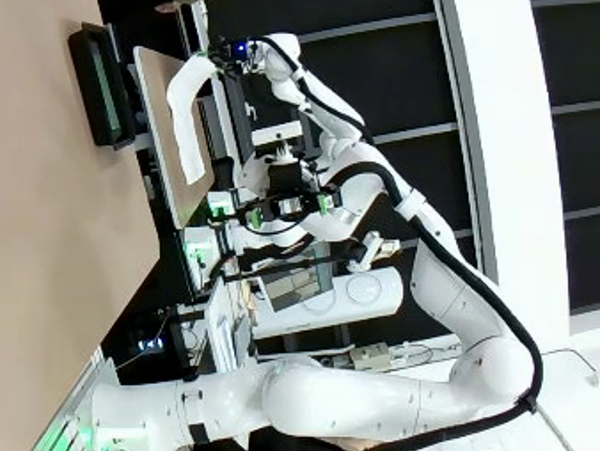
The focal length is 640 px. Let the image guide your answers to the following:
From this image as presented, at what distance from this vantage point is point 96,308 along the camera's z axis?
0.732m

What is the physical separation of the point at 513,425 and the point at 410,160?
214.0cm

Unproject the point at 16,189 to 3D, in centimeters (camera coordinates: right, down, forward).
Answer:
(-27.1, -4.0, 57.9)

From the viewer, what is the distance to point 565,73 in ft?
15.398

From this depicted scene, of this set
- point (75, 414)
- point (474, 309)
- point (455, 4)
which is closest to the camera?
point (75, 414)

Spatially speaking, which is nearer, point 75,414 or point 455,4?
point 75,414

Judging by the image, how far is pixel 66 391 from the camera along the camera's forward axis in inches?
23.08

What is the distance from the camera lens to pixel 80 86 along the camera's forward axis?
2.797ft

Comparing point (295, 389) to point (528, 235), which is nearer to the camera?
point (295, 389)

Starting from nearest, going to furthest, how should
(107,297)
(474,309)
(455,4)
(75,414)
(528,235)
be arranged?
(107,297) < (75,414) < (474,309) < (455,4) < (528,235)

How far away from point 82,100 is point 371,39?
4191mm

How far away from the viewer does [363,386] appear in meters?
0.967

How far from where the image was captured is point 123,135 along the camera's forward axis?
0.954 metres

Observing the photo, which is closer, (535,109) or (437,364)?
(535,109)

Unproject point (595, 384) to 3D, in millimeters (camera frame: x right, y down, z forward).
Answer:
(2183, 1095, 4271)

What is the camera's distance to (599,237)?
16.502ft

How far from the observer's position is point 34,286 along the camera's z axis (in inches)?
22.57

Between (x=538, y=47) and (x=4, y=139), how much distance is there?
463.5 centimetres

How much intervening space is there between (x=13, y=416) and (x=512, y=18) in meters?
4.681

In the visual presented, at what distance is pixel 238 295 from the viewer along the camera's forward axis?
2.774 meters

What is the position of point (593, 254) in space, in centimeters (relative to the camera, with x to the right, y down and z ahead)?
(249.1, 19.2, 507.1)

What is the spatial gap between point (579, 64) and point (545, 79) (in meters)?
0.328

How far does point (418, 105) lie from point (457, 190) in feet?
2.431
